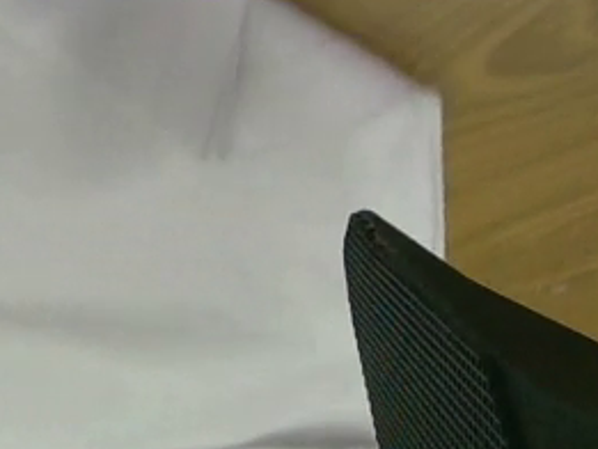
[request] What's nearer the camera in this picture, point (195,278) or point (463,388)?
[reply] Point (463,388).
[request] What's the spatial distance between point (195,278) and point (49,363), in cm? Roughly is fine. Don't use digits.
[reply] Five centimetres.
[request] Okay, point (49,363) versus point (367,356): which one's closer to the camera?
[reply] Point (367,356).
